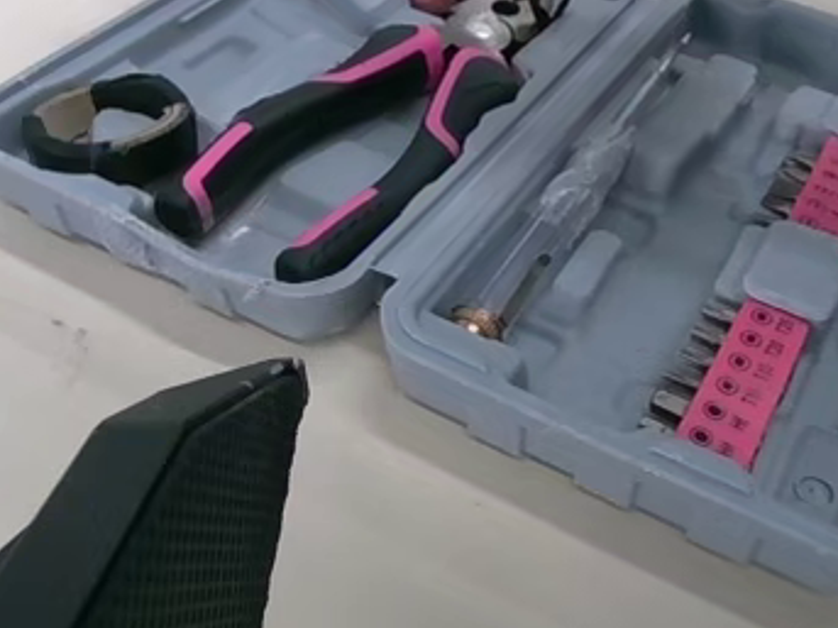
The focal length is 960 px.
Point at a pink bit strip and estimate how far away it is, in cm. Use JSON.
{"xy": [734, 406], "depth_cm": 19.7}
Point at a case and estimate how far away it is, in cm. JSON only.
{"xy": [831, 509], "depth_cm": 19.1}
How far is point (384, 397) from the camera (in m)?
0.211
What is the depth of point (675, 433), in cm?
19.2
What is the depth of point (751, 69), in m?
0.296
